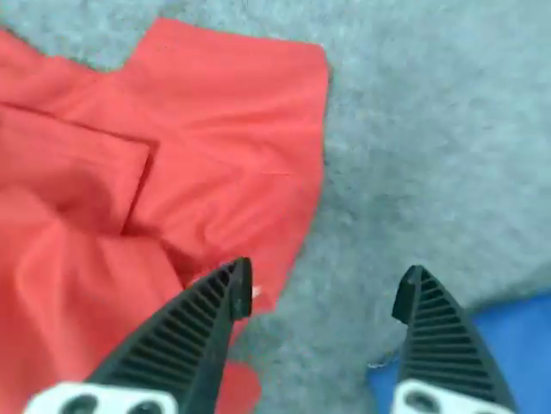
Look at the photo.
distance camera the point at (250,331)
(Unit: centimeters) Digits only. 22.8
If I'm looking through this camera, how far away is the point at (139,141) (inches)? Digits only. 8.6
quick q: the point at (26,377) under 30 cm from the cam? Yes.
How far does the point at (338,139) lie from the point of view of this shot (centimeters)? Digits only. 24.4
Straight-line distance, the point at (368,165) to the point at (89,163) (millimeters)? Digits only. 164
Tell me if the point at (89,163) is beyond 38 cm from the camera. No.
